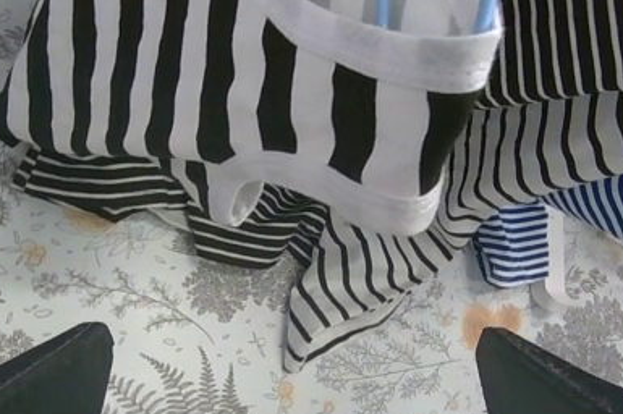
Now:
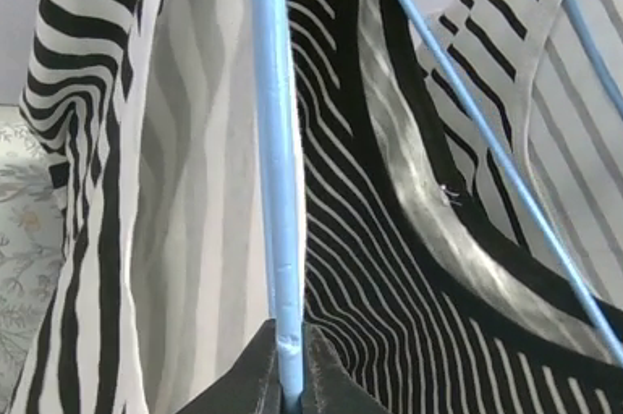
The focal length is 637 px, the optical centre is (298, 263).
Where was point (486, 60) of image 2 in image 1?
out of view
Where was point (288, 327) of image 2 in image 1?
moved
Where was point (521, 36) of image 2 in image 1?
out of view
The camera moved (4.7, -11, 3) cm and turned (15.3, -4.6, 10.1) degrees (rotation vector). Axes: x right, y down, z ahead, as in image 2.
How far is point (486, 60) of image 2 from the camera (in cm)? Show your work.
In image 1: out of view, so can't triangulate
Depth ~ 33.9 cm
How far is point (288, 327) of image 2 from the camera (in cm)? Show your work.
In image 1: it moved, so can't triangulate
Depth ~ 12.1 cm
